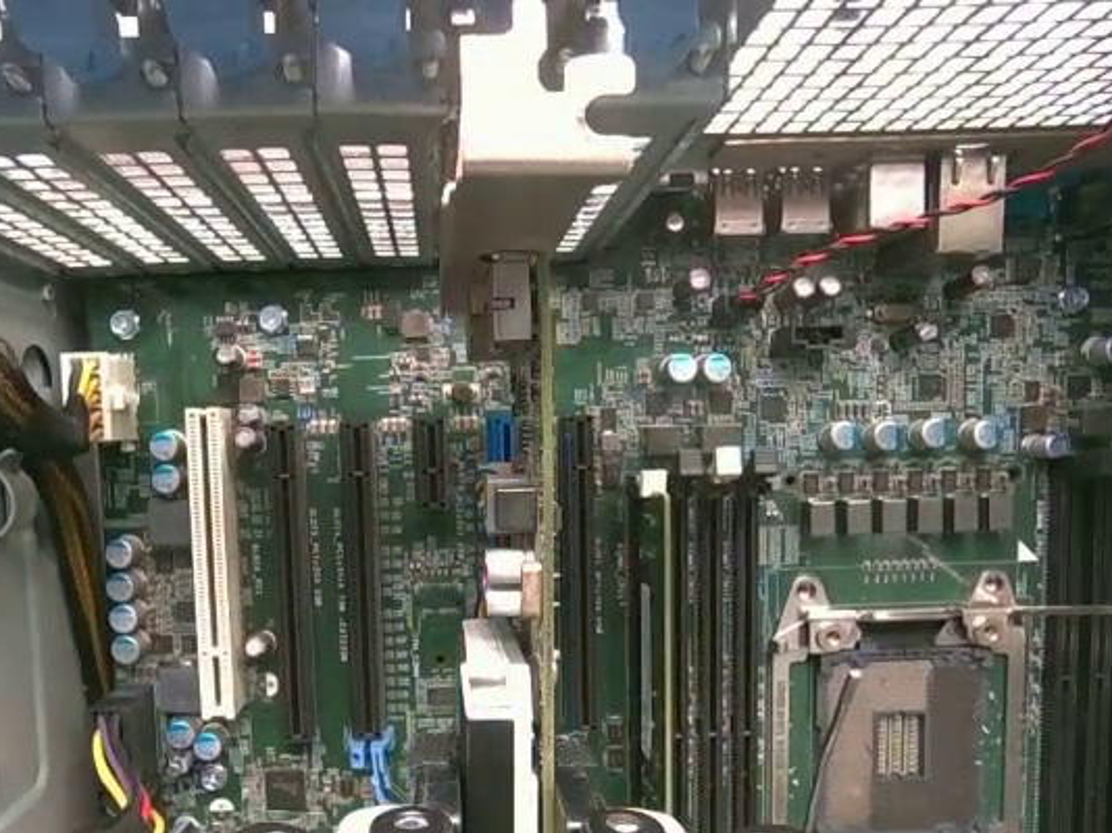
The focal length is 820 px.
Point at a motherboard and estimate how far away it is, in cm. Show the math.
Position in the image: (800, 480)
Endpoints: (105, 526), (1049, 532)
Apparent size = √((1049 − 105)² + (532 − 526)²) = 944 px
Real size ≈ 27.5 cm
Distance = focal length × real size / apparent size = 820 × 27.5 / 944 = 23.9 cm
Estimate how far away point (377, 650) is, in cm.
23.2
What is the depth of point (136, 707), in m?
0.224
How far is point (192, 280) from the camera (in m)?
0.229
